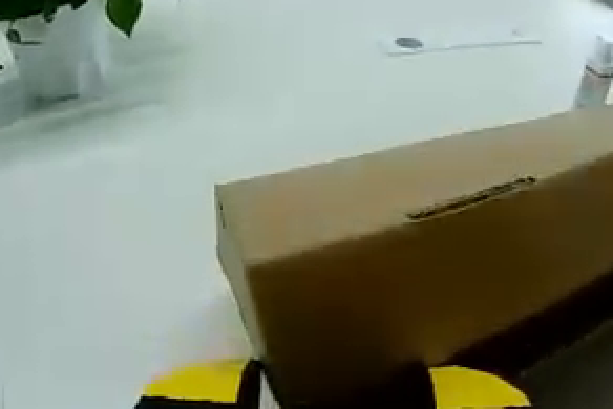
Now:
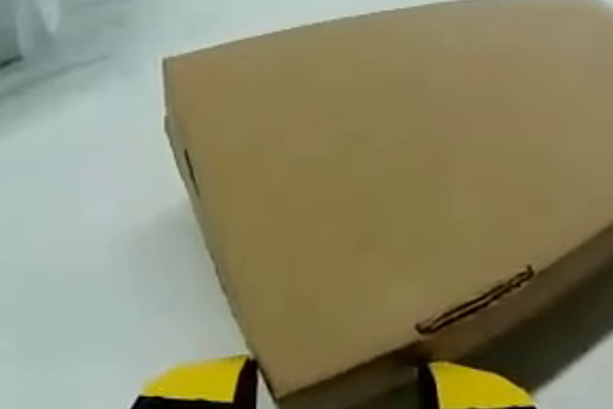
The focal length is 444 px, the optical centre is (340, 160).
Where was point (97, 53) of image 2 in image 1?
[143, 98]
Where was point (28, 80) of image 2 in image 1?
[83, 114]
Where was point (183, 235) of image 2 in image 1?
[204, 227]
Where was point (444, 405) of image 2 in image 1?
on the gripper
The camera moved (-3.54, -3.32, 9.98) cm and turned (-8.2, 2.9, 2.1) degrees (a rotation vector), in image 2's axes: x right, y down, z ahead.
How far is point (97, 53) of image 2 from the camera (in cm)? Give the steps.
In image 1: (143, 98)
Lens distortion: too large to triangulate
Depth by eye ≈ 36.5 cm
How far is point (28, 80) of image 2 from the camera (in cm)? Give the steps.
In image 1: (83, 114)
Lens distortion: too large to triangulate
Depth by eye ≈ 33.9 cm
